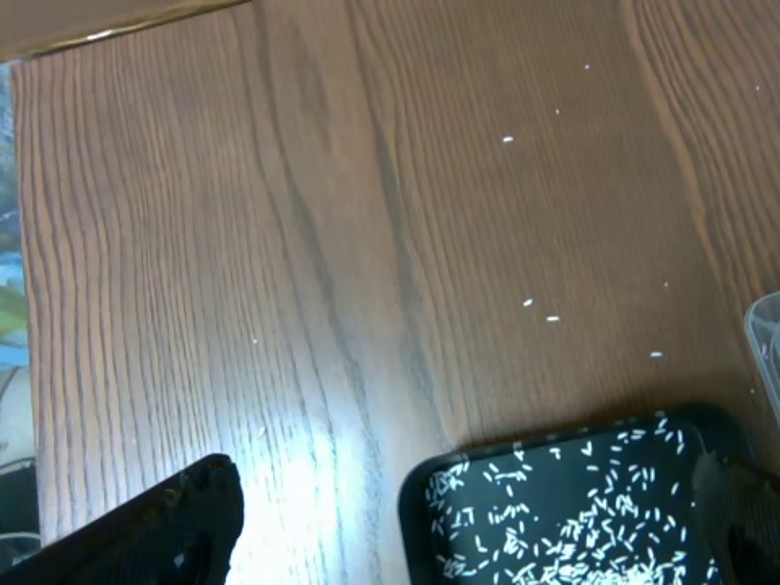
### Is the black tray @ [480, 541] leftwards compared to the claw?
no

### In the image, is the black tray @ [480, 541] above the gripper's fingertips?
no

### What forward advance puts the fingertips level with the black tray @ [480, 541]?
~14.1 centimetres

